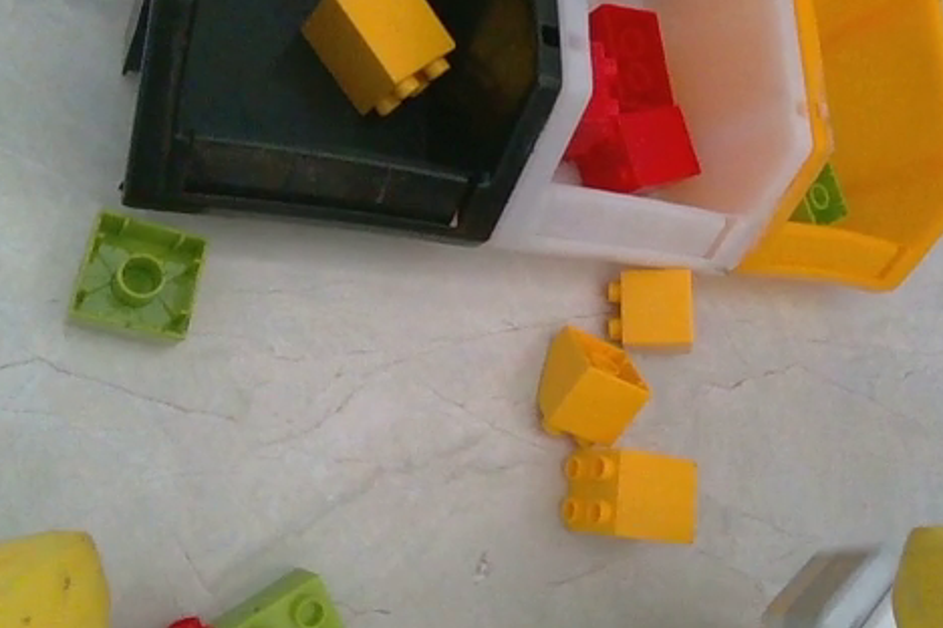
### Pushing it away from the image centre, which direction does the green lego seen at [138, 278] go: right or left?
left

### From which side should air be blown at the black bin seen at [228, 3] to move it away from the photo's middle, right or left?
right

